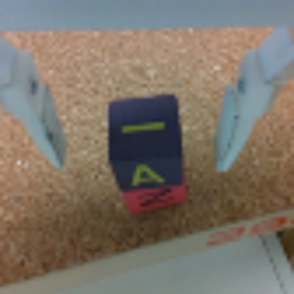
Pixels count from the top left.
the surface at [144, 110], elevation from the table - 0.071 meters
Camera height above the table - 0.217 meters
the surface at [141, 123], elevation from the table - 0.070 meters
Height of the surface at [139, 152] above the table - 0.069 meters
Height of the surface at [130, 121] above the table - 0.070 meters
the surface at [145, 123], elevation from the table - 0.070 meters
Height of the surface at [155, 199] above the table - 0.015 meters
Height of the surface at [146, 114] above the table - 0.071 meters
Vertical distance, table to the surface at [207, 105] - 0.000 meters
